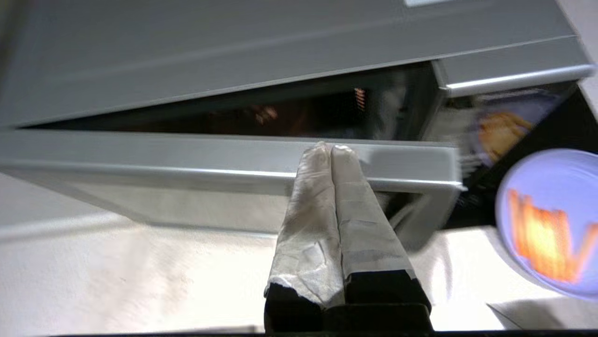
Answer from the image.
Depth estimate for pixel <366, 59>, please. The range from the camera to pixel <366, 59> is 240mm.
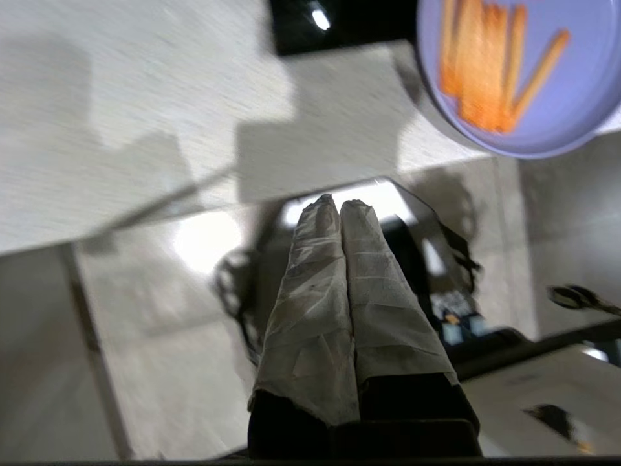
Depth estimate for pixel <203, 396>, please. The range from the camera to pixel <203, 396> is 1280mm.
